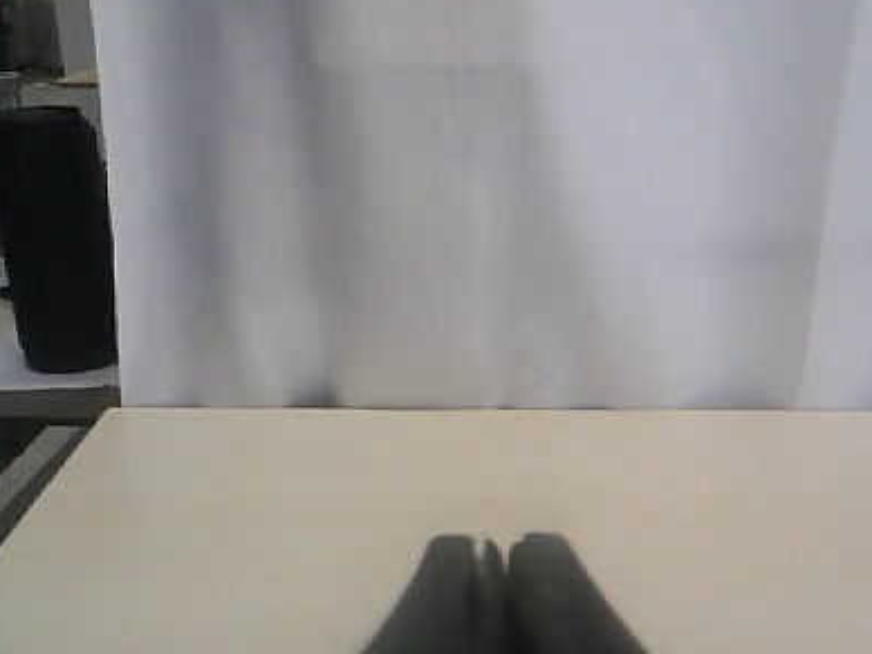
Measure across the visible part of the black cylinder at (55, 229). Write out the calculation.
Real size: about 17.5 cm
Edge pixels: (36, 107), (78, 371)
Apparent size = sqrt((78 - 36)^2 + (371 - 107)^2) = 267 px
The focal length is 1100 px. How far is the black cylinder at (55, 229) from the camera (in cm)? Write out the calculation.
Distance from the camera = focal length * real size / apparent size = 1100 * 17.5 / 267 = 72.1 cm
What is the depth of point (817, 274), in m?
0.68
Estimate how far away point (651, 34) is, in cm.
61.0
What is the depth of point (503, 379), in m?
0.70
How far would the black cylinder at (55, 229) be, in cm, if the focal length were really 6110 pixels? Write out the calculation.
Distance from the camera = focal length * real size / apparent size = 6110 * 17.5 / 267 = 400.5 cm
